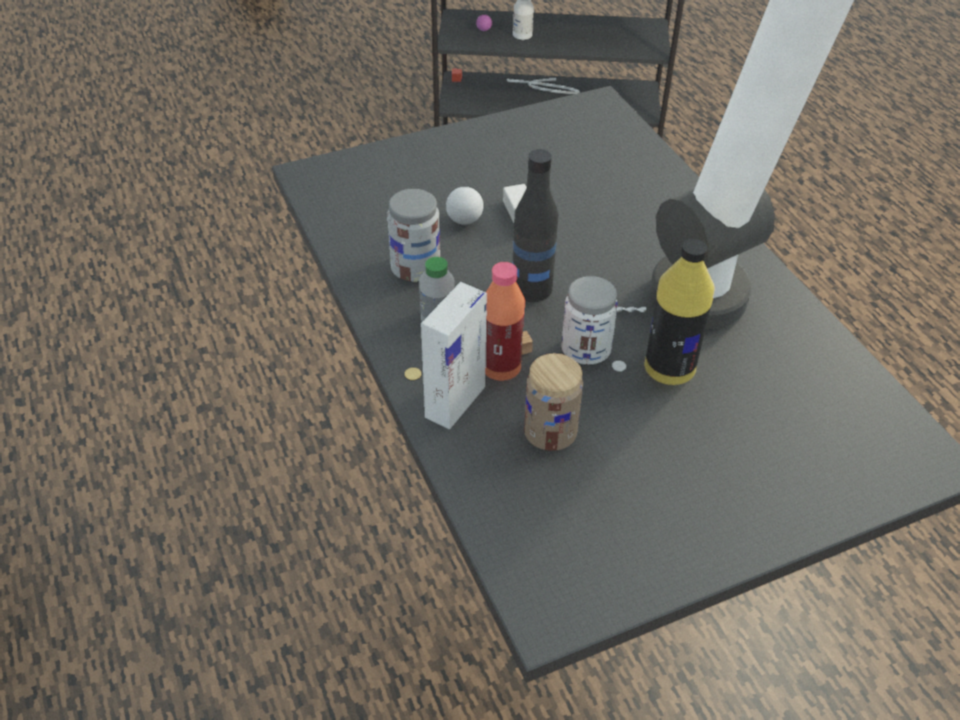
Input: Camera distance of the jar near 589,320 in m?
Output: 1.3 meters
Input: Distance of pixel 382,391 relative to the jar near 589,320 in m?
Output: 0.3 meters
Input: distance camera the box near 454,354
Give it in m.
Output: 1.2 meters
